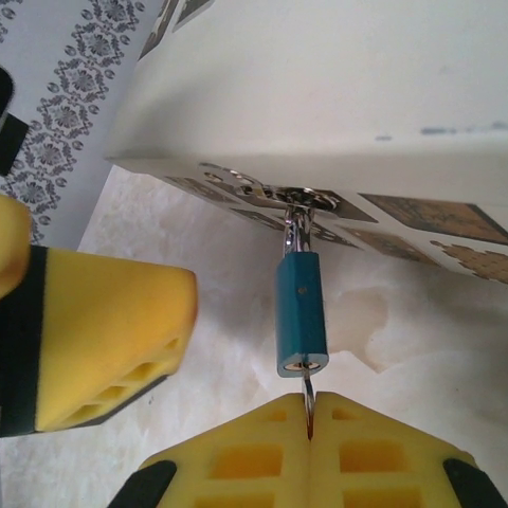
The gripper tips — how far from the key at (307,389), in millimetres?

8 millimetres

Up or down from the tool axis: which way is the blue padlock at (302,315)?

up

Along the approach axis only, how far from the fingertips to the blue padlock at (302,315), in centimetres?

0.7 centimetres

